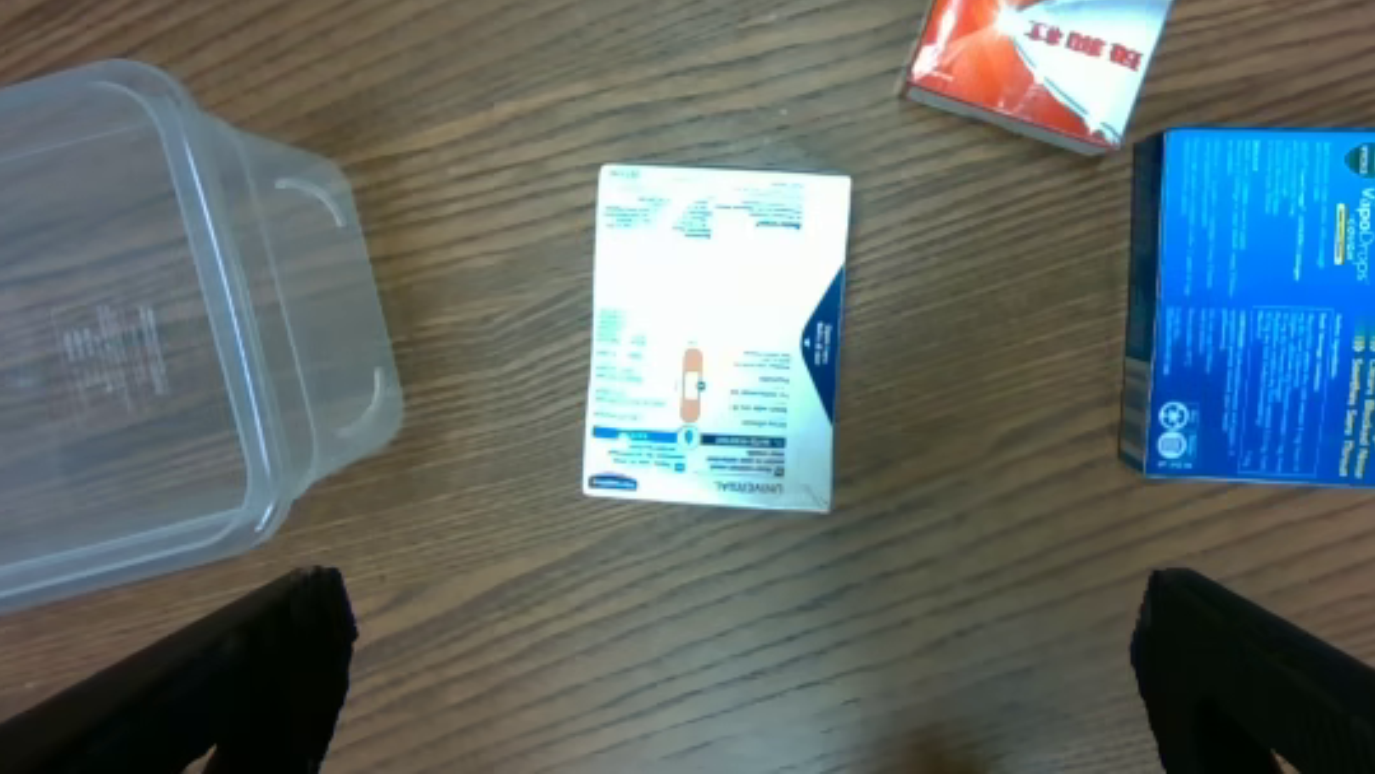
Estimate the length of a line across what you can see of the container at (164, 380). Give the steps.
Actual size ≈ 13.3 cm
Edge pixels: (55, 74), (177, 565)
Size in the image = √((177 - 55)² + (565 - 74)²) = 506 px
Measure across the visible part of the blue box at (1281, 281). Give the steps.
Actual size ≈ 11.2 cm
Edge pixels: (1271, 483), (1289, 130)
Size in the image = √((1289 - 1271)² + (483 - 130)²) = 353 px
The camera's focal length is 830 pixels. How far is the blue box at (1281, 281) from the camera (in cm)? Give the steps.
Distance from the camera = focal length · actual size / size in the image = 830 · 11.2 / 353 = 26.3 cm
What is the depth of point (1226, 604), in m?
0.080
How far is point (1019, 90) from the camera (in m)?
0.260
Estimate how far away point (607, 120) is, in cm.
30.1
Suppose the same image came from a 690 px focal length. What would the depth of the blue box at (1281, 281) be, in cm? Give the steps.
Distance from the camera = focal length · actual size / size in the image = 690 · 11.2 / 353 = 21.9 cm
